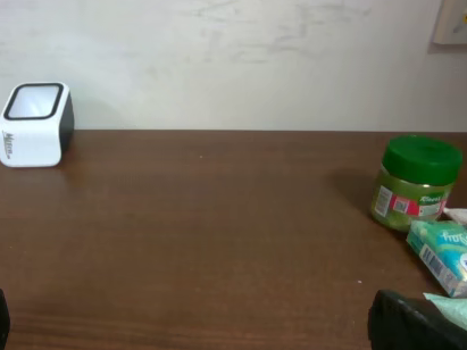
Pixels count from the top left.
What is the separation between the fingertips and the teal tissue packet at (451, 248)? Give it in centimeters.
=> The gap between the jaw tips and the teal tissue packet at (451, 248) is about 31.0 centimeters.
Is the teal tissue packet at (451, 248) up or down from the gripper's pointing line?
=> To aim directly at the teal tissue packet at (451, 248), the end effector must shift, in its own frame, down.
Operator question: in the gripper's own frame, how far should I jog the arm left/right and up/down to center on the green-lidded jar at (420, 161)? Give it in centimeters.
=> To center the green-lidded jar at (420, 161) on the tool axis, the gripper moves 21.9 centimeters to the right and 6.3 centimeters down.
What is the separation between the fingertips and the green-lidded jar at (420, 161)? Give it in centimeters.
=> The gap between the jaw tips and the green-lidded jar at (420, 161) is about 33.7 centimeters.
